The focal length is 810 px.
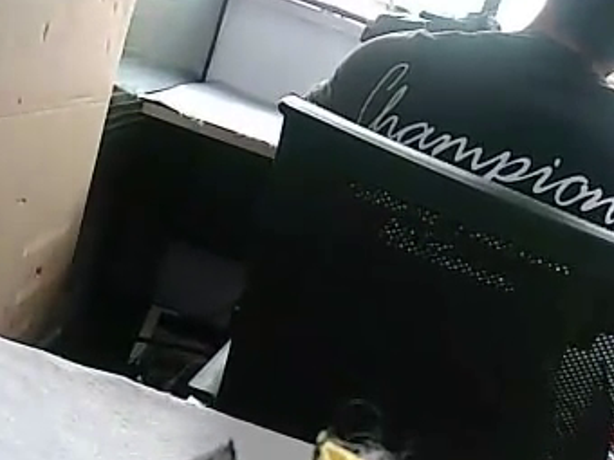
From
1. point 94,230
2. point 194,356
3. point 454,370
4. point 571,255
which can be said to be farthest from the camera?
point 194,356

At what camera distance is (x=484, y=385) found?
0.558 meters

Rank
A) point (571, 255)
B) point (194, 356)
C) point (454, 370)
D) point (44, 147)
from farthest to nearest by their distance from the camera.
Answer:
point (194, 356) > point (44, 147) > point (454, 370) > point (571, 255)

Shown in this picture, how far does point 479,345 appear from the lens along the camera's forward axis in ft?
1.781

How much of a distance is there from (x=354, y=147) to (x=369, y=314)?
129mm

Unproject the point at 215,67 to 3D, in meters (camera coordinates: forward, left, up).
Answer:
(2.325, 0.256, 0.453)

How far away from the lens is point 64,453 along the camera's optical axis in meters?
0.421

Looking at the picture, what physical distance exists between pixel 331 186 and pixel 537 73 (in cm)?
47.2

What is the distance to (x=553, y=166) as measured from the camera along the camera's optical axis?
2.960ft

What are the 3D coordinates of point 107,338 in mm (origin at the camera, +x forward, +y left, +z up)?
(2026, 501, -272)

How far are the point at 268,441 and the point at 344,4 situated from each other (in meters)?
2.134

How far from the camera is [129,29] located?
4.909 feet

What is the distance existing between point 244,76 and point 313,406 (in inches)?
70.58

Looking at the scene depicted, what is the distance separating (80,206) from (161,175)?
46.5cm

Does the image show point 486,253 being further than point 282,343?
No

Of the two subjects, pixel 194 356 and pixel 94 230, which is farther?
pixel 194 356

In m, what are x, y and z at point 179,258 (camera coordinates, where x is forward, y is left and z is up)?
(2.080, 0.326, -0.074)

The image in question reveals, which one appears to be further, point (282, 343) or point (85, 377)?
point (282, 343)

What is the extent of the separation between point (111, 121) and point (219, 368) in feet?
3.105

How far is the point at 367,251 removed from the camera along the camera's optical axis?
0.543 m

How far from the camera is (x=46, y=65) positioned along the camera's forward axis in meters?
1.201

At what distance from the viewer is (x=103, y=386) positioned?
1.629 feet

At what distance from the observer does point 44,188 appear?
4.401 ft
